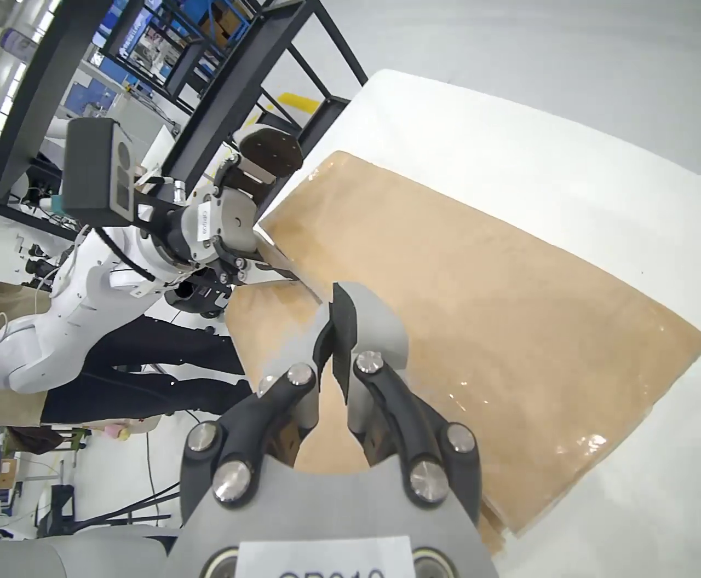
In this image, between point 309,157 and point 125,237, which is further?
point 309,157

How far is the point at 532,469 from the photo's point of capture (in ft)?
0.38

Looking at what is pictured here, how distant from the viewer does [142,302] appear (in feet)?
1.19

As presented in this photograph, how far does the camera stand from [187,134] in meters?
0.81

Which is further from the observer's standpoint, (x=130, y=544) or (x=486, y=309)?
(x=130, y=544)

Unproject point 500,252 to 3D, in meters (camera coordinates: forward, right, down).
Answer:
(0.157, 0.097, -0.025)

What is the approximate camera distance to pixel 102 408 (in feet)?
2.25

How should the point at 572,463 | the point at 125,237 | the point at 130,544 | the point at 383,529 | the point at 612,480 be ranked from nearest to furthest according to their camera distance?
1. the point at 383,529
2. the point at 572,463
3. the point at 612,480
4. the point at 125,237
5. the point at 130,544

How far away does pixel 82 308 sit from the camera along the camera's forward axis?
1.053 feet

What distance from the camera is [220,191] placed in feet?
0.78

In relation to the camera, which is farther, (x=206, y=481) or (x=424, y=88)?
(x=424, y=88)

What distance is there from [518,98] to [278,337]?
4.349 feet

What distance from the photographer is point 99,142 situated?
0.17 meters

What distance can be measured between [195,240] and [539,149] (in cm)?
41.2

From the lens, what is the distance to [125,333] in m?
0.76

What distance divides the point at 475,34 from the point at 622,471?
5.883 feet

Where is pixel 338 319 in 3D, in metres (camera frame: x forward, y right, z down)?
(0.109, -0.001, 0.011)

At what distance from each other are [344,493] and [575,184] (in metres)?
0.38

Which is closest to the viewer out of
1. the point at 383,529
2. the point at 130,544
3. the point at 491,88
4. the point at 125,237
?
the point at 383,529

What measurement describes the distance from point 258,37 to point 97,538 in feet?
3.89

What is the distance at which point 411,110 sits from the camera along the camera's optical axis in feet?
1.51

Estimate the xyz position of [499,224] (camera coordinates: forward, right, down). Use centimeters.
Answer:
(16.3, 10.1, -4.3)
